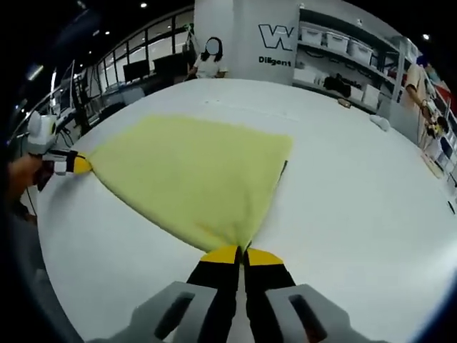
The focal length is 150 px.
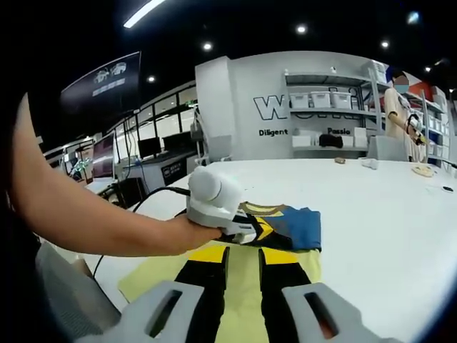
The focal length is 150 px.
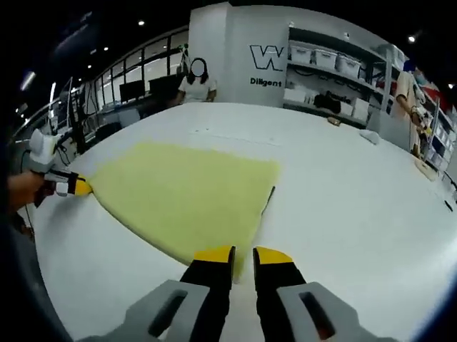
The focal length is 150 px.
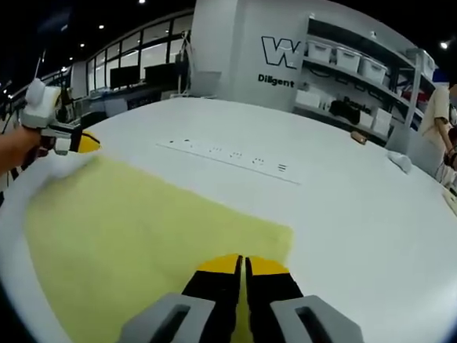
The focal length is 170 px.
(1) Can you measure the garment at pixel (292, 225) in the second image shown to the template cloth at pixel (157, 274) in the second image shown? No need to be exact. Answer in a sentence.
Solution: The estimated distance from the template cloth at pixel (157, 274) in the second image shown to the garment at pixel (292, 225) in the second image shown is 32 cm.
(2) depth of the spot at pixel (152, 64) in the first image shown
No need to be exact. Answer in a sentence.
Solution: The distance between the lens and the spot at pixel (152, 64) in the first image shown is 249 cm.
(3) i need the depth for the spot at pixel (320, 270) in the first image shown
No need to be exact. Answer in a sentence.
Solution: The depth at the spot at pixel (320, 270) in the first image shown is 11 cm.
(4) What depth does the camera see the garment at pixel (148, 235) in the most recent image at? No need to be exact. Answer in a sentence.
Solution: The picture puts the garment at pixel (148, 235) in the most recent image at a depth of 14 cm.
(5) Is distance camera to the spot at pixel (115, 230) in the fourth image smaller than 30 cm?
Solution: Yes
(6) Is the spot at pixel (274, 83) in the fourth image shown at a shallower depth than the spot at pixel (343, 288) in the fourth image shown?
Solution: No
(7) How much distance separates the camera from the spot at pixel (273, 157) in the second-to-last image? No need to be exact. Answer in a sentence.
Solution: By my estimate, the spot at pixel (273, 157) in the second-to-last image is 31 cm from the camera.
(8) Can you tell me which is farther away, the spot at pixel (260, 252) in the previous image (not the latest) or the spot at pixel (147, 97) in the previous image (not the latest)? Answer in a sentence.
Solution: From the camera's viewpoint, the farther of the spot at pixel (260, 252) in the previous image (not the latest) and the spot at pixel (147, 97) in the previous image (not the latest) is the spot at pixel (147, 97) in the previous image (not the latest).
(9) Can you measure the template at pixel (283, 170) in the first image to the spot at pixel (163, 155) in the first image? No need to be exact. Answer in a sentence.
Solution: Measured point to point, the template at pixel (283, 170) in the first image and the spot at pixel (163, 155) in the first image are 17 cm apart.
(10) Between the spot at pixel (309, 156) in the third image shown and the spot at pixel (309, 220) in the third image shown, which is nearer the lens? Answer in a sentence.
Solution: Between the spot at pixel (309, 220) in the third image shown and the spot at pixel (309, 156) in the third image shown, the one closer to the camera is the spot at pixel (309, 220) in the third image shown.
